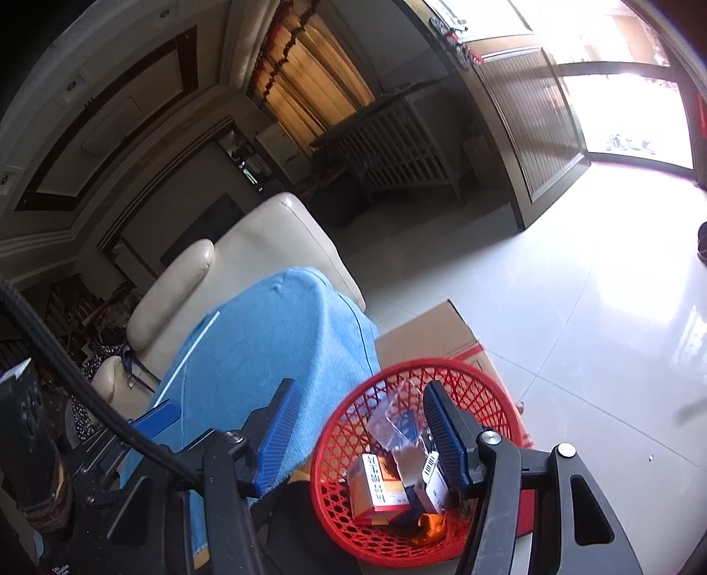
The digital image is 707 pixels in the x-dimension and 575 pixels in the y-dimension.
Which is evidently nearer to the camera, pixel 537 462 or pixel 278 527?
pixel 537 462

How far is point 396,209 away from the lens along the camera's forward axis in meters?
2.268

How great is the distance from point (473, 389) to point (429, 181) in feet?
6.082

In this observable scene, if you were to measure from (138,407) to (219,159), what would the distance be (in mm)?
4570

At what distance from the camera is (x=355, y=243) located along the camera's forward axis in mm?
2257

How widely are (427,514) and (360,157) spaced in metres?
2.517

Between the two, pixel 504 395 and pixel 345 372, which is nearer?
pixel 504 395

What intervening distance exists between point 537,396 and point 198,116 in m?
5.412

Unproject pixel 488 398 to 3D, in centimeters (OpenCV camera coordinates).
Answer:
(13.9, 9.2, 25.5)

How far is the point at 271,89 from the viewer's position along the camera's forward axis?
2957mm

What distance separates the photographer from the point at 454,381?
0.991 ft

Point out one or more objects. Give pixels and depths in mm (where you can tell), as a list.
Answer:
- cardboard box (433, 334): 501 mm
- clear plastic tray (391, 414)
- orange wrapper (429, 533): 190 mm
- blue towel (274, 345): 457 mm
- red mesh basket (446, 369)
- orange box (376, 487): 256 mm

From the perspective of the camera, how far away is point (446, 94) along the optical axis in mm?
1328

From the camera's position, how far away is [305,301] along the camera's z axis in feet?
1.653

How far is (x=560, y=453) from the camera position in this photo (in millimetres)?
61

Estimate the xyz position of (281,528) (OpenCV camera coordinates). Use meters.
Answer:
(-0.101, 0.287, 0.263)

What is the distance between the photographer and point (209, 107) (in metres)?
3.140
